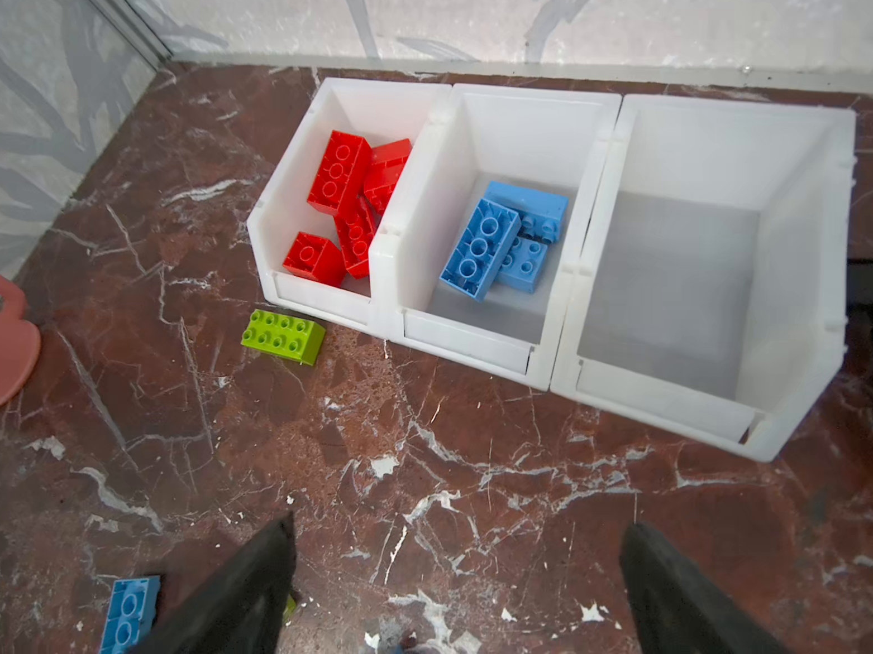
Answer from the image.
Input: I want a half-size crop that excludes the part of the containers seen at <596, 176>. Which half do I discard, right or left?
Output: Right
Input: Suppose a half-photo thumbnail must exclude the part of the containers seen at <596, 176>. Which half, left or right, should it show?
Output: Left
